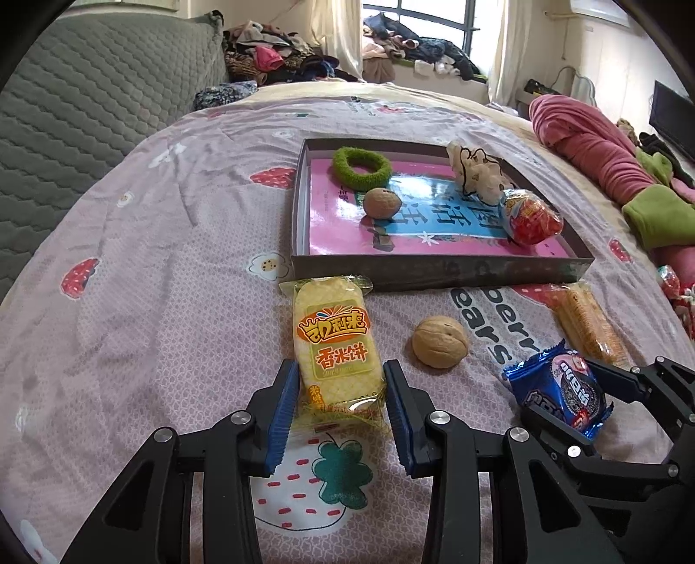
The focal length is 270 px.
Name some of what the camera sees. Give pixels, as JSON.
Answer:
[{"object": "pink blanket", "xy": [586, 139]}, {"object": "grey quilted headboard", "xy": [87, 113]}, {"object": "window", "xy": [434, 17]}]

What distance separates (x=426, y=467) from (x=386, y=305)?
12.9 cm

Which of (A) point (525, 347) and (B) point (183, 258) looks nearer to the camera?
(A) point (525, 347)

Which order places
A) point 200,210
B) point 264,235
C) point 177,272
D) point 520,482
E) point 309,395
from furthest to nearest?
1. point 200,210
2. point 264,235
3. point 177,272
4. point 309,395
5. point 520,482

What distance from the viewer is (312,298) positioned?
5.62 inches

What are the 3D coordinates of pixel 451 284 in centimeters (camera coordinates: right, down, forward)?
(8.4, -1.0, 19.5)

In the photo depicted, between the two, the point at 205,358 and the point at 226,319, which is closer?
the point at 205,358

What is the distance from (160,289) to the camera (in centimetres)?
17.4

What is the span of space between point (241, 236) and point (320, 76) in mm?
1773

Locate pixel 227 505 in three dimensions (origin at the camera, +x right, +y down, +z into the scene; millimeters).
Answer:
(-26, 46, 42)

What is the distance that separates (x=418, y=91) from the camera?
1.042 m

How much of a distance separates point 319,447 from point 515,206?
0.856ft

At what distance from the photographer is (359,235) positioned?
0.743ft

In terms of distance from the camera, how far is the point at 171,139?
40.8 cm

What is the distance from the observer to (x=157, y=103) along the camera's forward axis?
1.745 feet

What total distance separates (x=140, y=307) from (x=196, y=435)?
0.476 ft

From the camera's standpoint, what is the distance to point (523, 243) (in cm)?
22.0

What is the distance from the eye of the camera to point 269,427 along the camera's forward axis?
0.073m
